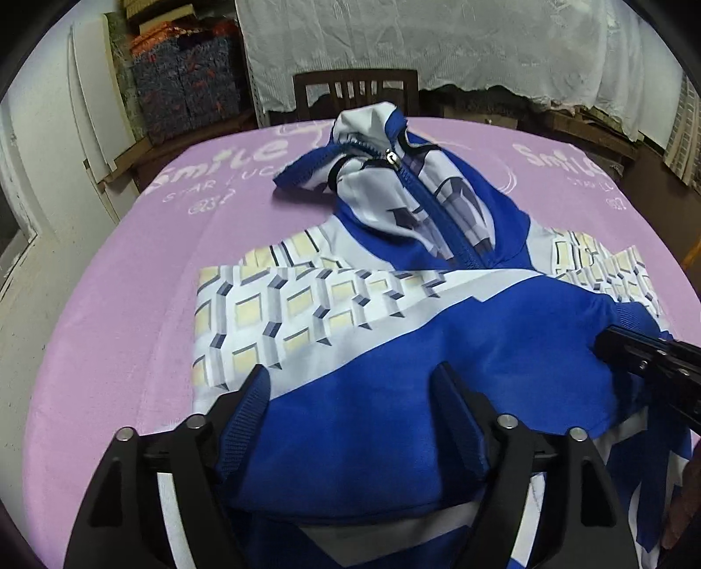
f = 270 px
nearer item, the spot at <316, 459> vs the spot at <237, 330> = the spot at <316, 459>
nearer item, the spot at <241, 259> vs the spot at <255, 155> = the spot at <241, 259>
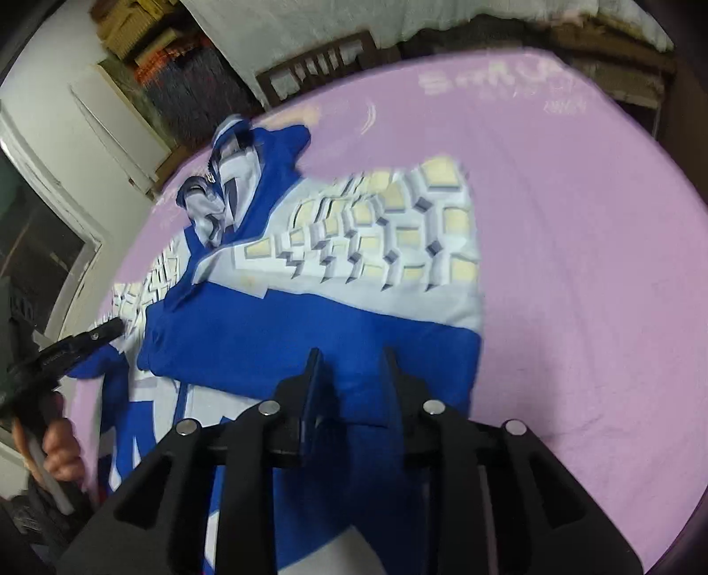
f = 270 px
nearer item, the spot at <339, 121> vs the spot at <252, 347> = the spot at <252, 347>
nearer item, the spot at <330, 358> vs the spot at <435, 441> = the spot at <435, 441>
